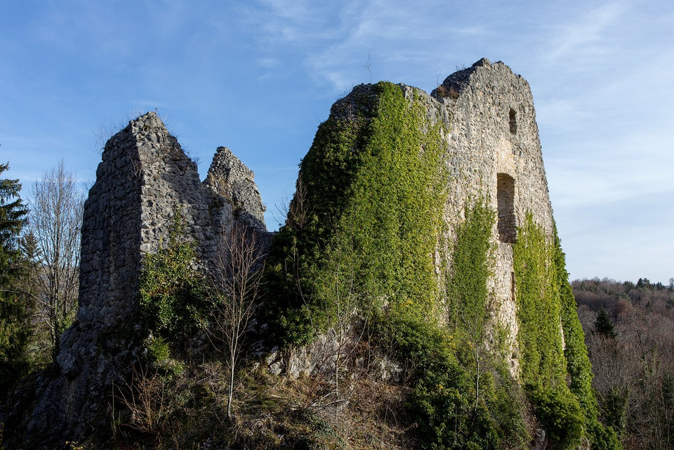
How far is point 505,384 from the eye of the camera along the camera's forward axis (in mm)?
9750

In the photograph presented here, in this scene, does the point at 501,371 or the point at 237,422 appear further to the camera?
the point at 501,371

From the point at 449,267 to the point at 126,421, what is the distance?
763 cm

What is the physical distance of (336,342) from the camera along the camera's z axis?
881cm

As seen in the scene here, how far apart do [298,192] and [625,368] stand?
26.1m

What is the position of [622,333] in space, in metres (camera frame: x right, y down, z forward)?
(25.22, 9.58, 42.19)

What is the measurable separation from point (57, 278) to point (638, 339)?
40.2 metres

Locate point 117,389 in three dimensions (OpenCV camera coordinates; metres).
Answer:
(-3.91, 2.92, 8.51)

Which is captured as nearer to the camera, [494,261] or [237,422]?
[237,422]

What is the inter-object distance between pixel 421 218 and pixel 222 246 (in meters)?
4.52

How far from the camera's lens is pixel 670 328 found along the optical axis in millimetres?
47719

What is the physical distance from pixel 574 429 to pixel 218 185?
1076 centimetres

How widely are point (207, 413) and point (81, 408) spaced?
3080 mm

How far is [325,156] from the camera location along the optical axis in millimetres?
10414

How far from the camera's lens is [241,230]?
12234 millimetres

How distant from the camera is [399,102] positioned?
11344 mm

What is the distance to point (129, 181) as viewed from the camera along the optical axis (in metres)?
9.95

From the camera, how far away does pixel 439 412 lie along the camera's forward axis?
815 centimetres

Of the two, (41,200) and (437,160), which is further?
(41,200)

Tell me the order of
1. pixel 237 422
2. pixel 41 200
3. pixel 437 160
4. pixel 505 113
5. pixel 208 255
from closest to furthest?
pixel 237 422 < pixel 208 255 < pixel 437 160 < pixel 505 113 < pixel 41 200

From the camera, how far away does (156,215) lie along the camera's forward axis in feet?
31.5

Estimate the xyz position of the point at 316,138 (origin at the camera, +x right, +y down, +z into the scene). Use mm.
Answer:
(-460, -1993, 10977)

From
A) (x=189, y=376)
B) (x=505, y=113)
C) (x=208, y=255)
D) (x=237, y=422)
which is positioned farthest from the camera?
(x=505, y=113)
